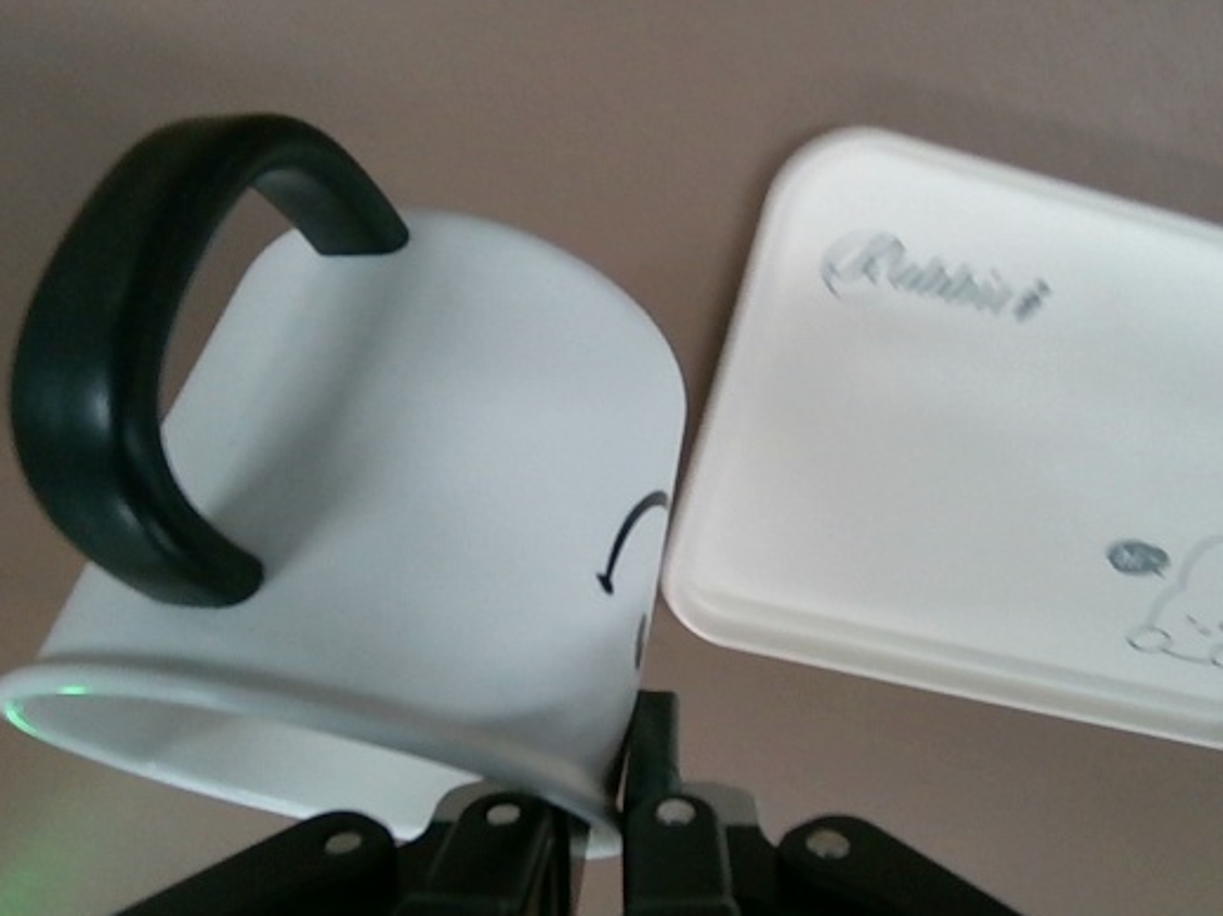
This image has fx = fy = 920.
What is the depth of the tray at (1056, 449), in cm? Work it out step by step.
Physical span ≈ 22.3 cm
Opposite edges: (997, 701), (1137, 206)
Apparent span = sqrt((1137 - 997)^2 + (701 - 206)^2) = 514 px
Distance = focal length * physical span / apparent span = 920 * 22.3 / 514 = 39.9 cm
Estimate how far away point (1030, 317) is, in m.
0.35
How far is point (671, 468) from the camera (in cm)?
17.5
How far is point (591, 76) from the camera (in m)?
0.33
